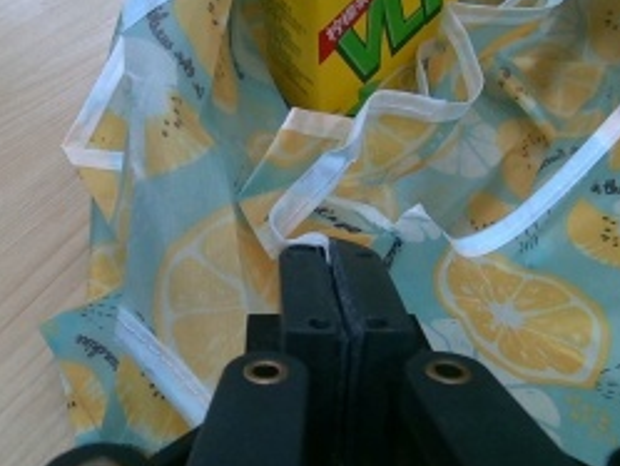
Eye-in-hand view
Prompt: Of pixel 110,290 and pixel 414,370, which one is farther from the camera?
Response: Pixel 110,290

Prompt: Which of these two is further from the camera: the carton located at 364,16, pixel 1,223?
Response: Pixel 1,223

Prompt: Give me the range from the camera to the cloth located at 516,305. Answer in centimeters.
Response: About 17.6cm

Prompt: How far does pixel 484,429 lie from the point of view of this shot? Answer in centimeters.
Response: About 6.1cm

